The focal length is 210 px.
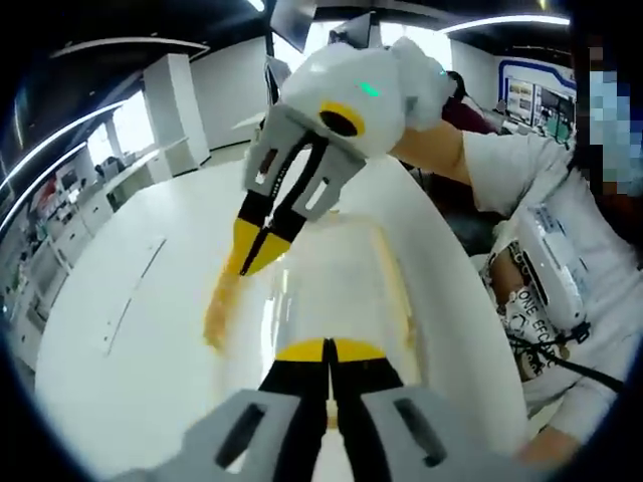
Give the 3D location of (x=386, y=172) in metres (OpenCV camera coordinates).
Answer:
(0.153, -0.173, 0.505)

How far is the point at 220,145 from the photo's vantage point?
4.039 metres

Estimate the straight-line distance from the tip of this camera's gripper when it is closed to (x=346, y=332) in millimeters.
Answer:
103

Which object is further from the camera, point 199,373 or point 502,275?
point 502,275

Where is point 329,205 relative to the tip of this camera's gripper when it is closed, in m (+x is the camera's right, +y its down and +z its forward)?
(0.005, -0.077, 0.034)

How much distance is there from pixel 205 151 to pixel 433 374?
476.0cm

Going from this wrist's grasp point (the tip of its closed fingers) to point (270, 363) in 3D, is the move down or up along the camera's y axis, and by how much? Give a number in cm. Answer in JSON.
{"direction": "down", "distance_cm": 7.8}

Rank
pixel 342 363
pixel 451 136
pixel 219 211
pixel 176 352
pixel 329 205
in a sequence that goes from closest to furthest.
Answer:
1. pixel 342 363
2. pixel 329 205
3. pixel 176 352
4. pixel 451 136
5. pixel 219 211

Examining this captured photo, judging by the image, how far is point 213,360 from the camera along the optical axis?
18.8 cm

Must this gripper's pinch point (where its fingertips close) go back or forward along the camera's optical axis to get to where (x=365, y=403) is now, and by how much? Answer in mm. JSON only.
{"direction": "back", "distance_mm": 75}

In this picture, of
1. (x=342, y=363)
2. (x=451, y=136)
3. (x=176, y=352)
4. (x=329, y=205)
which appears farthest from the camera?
(x=451, y=136)

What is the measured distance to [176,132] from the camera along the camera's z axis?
2822 mm

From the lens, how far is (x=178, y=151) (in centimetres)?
299.9

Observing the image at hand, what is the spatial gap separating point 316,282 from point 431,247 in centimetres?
18.0

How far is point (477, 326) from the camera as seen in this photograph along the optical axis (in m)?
0.188

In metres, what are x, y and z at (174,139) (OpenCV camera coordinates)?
(-2.882, -1.920, 2.902)

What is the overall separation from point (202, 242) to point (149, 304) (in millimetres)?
160

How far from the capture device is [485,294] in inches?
8.56

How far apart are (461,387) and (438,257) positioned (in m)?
0.186

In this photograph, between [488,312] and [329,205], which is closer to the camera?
[329,205]

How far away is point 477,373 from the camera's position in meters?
0.147

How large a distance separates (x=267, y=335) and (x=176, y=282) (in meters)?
0.197

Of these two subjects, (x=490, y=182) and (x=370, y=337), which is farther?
(x=490, y=182)

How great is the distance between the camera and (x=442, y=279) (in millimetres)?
248

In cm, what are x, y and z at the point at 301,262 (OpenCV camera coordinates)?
(-3.4, 3.2, 29.7)

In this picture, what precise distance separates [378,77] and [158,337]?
0.360 m

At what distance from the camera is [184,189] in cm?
58.9
